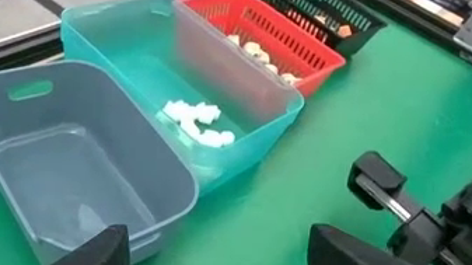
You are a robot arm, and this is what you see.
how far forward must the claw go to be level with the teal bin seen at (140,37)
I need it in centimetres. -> 37.6 centimetres
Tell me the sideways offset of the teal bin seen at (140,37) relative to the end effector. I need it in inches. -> 1.9 inches to the left
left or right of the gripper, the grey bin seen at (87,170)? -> Left
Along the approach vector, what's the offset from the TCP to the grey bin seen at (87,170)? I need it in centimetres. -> 22.7 centimetres
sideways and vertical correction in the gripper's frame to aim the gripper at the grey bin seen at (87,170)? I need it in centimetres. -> 8.0 centimetres to the left; 6.3 centimetres down
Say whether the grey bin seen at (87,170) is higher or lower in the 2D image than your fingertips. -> Higher
